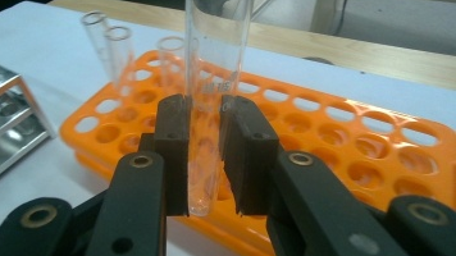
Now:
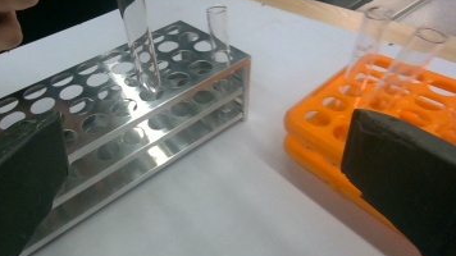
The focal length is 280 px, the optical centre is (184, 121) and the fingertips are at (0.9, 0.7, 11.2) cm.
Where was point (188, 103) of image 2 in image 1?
out of view
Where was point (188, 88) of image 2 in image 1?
out of view
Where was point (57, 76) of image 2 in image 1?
out of view
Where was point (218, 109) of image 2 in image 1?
[6, 135]
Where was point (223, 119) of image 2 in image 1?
[26, 142]
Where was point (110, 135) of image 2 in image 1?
out of view
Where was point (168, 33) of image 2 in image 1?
out of view
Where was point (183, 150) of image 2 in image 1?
out of view
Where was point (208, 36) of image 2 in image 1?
out of view
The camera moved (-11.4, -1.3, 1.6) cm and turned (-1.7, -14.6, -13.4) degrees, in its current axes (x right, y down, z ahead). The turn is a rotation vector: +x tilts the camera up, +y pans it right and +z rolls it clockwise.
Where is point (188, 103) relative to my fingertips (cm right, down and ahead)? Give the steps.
In image 1: out of view, so can't triangulate
Depth ≈ 23.4 cm
Right of the camera = (x - centre x) · depth / focal length = (188 - 184) · 23.4 / 280 = 0.3 cm
Down from the camera = (y - centre y) · depth / focal length = (103 - 121) · 23.4 / 280 = -1.5 cm
From the fingertips = (right, down, depth) - fingertips = (0.3, -1.5, 23.4) - (0.9, 0.7, 11.2) = (-0.6, -2.2, 12.2) cm
Between the fingers? no
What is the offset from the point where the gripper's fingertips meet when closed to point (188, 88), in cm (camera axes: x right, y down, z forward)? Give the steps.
In image 1: out of view, so can't triangulate
Depth ≈ 20.7 cm
Right of the camera = (x - centre x) · depth / focal length = (188 - 184) · 20.7 / 280 = 0.3 cm
Down from the camera = (y - centre y) · depth / focal length = (88 - 121) · 20.7 / 280 = -2.4 cm
From the fingertips = (right, down, depth) - fingertips = (0.3, -2.4, 20.7) - (0.9, 0.7, 11.2) = (-0.6, -3.1, 9.5) cm
Between the fingers? no
